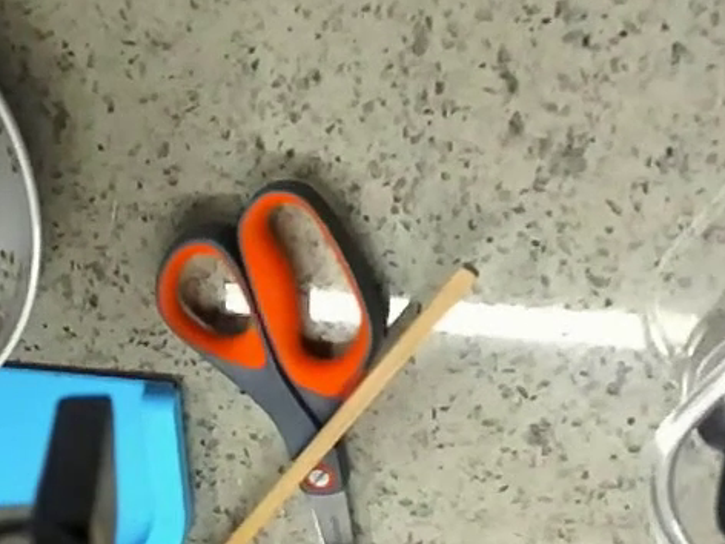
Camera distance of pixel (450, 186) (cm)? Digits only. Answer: 36
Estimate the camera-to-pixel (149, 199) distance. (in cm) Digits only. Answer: 38
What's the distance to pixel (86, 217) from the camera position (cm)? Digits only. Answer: 39
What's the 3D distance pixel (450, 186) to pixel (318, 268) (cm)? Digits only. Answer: 5
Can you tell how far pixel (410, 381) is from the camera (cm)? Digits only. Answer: 39
